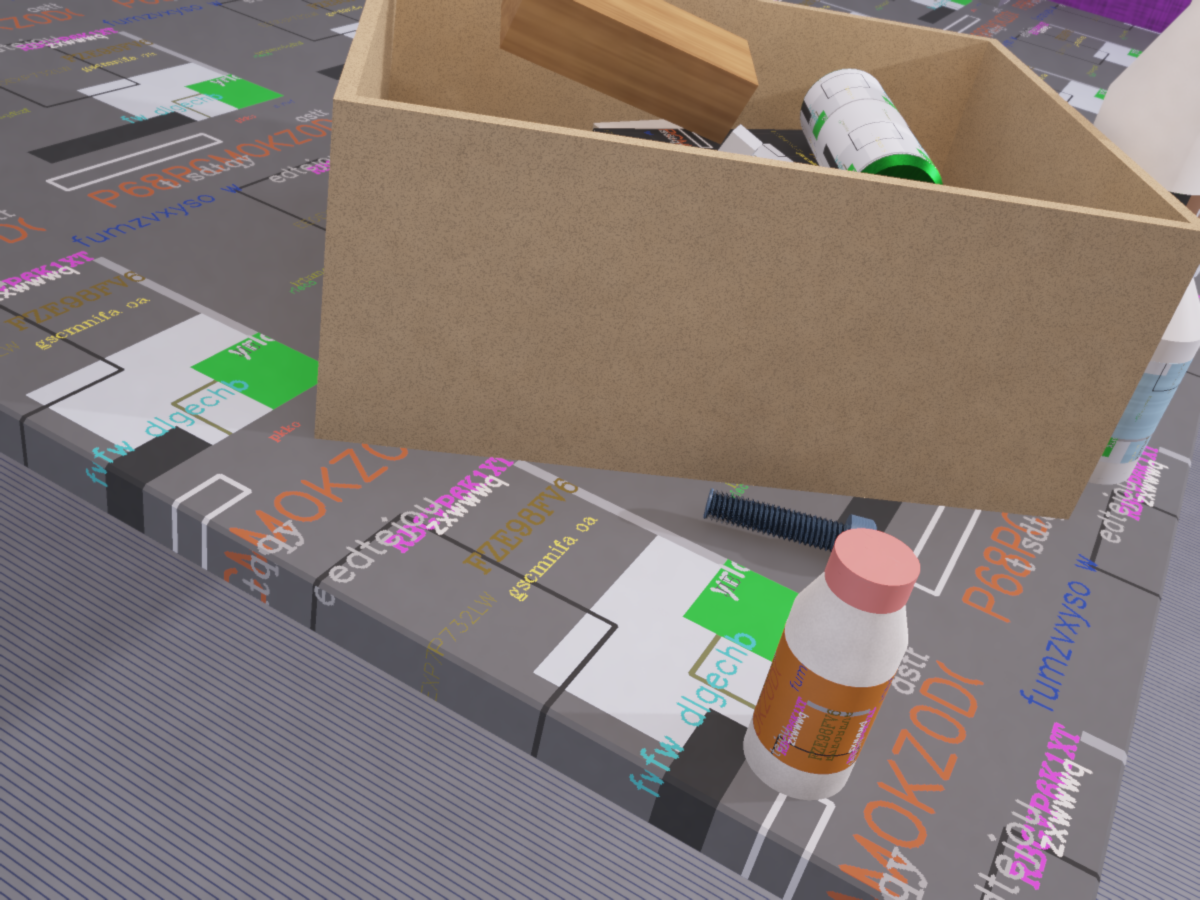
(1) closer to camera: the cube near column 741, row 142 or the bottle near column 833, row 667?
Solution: the bottle
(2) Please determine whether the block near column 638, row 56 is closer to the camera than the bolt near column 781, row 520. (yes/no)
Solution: no
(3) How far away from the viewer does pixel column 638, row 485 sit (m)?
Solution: 0.600 meters
